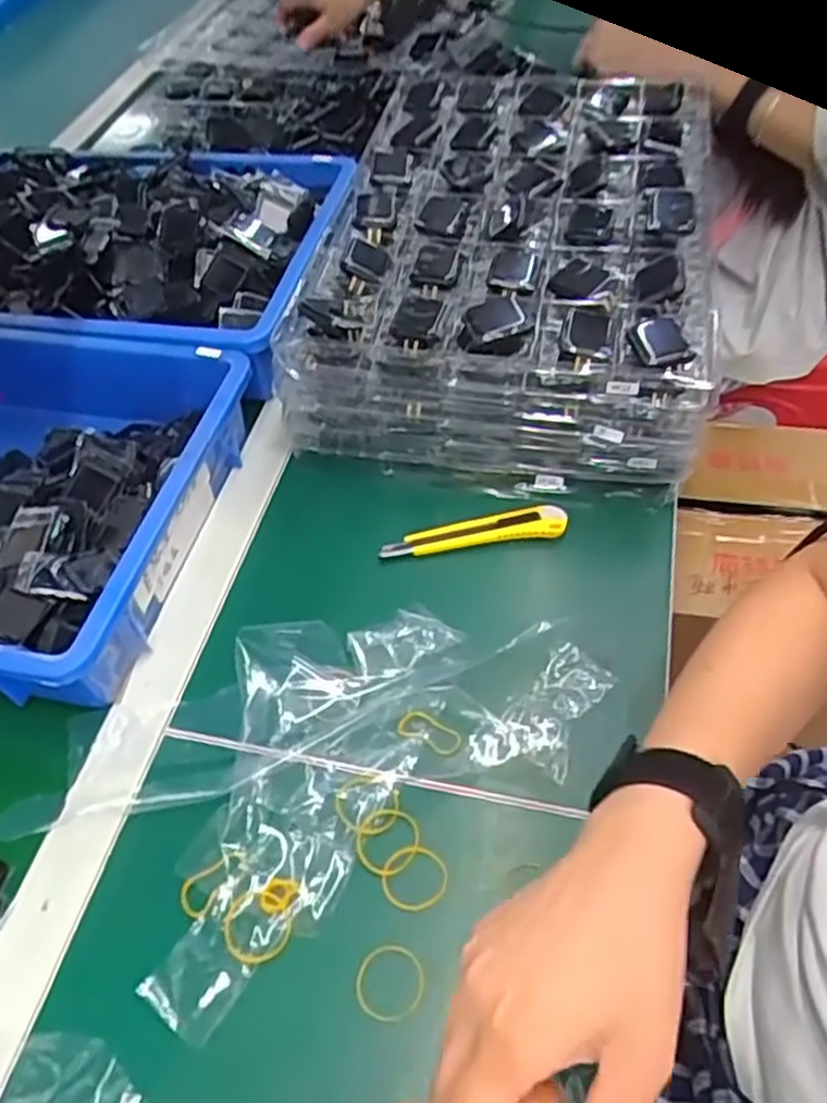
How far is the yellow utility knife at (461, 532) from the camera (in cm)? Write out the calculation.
Edge pixels: (381, 547), (568, 523)
Actual span parallel to the image plane ≈ 13.3 cm
Apparent span = sqrt((568 - 381)^2 + (547 - 523)^2) = 189 px
Focal length ≈ 800 px
Depth = focal length * actual span / apparent span = 800 * 13.3 / 189 = 56.3 cm
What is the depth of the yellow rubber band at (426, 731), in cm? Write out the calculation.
Edge pixels: (401, 717), (461, 746)
Actual span parallel to the image plane ≈ 4.0 cm
Apparent span = sqrt((461 - 401)^2 + (746 - 717)^2) = 67 px
Depth = focal length * actual span / apparent span = 800 * 4.0 / 67 = 47.8 cm
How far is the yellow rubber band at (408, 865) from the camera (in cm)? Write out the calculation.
Edge pixels: (380, 880), (448, 880)
Actual span parallel to the image plane ≈ 3.7 cm
Apparent span = 448 - 380 = 68 px
Depth = focal length * actual span / apparent span = 800 * 3.7 / 68 = 43.5 cm
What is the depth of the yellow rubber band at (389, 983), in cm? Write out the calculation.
Edge pixels: (389, 943), (389, 1024)
Actual span parallel to the image plane ≈ 4.1 cm
Apparent span = 1024 - 943 = 81 px
Depth = focal length * actual span / apparent span = 800 * 4.1 / 81 = 40.5 cm
